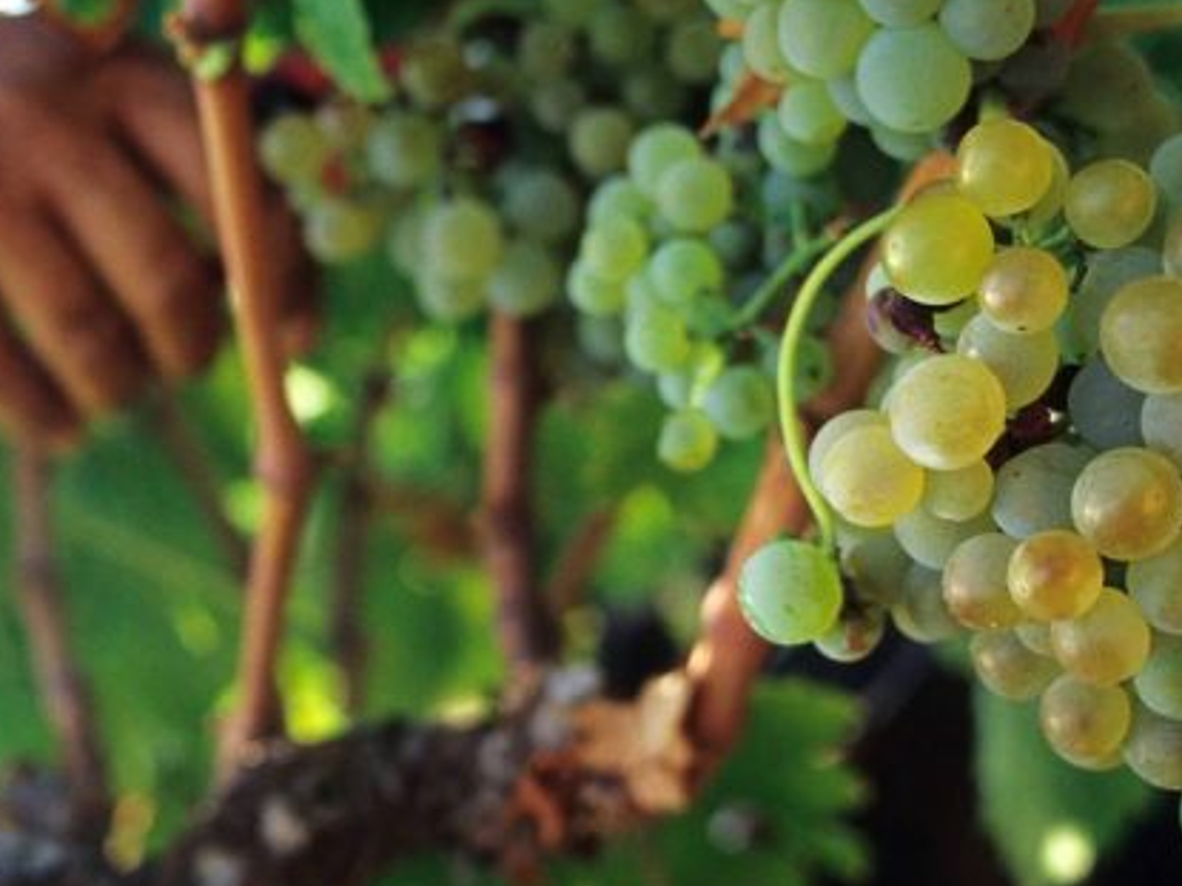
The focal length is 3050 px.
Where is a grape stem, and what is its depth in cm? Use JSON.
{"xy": [793, 366], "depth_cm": 42.3}
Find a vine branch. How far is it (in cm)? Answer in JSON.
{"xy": [55, 642], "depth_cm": 69.9}
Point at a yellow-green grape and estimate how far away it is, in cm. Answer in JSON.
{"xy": [1160, 334], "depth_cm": 37.5}
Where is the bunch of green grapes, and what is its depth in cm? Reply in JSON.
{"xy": [1135, 485], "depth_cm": 37.2}
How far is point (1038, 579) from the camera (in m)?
0.37
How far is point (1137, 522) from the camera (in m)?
0.37
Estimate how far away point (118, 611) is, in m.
0.83
